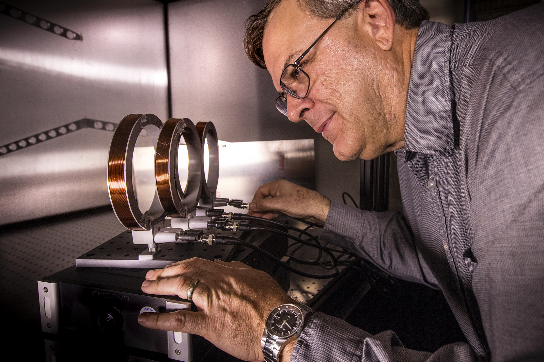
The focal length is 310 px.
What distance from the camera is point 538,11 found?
0.43 m

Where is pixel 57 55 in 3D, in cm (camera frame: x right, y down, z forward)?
(-58, -35, 89)

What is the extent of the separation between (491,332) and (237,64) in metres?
1.10

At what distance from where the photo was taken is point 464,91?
0.52 metres

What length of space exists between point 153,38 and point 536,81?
1194 mm

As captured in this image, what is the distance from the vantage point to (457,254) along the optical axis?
2.20 feet

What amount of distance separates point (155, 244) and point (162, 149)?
7.6 inches

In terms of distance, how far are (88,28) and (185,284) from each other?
2.86ft

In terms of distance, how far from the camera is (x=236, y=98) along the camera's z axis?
3.97 feet

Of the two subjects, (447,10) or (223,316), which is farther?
(447,10)

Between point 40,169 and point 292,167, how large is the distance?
791mm

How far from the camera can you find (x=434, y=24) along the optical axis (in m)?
0.62

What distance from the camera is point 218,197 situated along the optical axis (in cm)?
114

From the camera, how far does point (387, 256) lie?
0.96m

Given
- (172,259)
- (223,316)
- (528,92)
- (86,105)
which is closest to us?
(528,92)

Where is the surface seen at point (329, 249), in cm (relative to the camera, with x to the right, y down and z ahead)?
(20, 23, 104)

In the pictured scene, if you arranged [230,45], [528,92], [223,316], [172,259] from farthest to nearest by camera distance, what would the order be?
[230,45], [172,259], [223,316], [528,92]

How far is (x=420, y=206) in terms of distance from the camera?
0.86 m

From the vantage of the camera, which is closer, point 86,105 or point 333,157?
point 86,105

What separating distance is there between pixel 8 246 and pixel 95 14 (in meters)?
0.70

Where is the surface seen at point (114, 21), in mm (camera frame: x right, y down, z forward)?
(-506, -521, 1037)

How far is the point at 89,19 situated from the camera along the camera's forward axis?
96 centimetres

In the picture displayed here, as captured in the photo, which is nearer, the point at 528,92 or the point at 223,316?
the point at 528,92
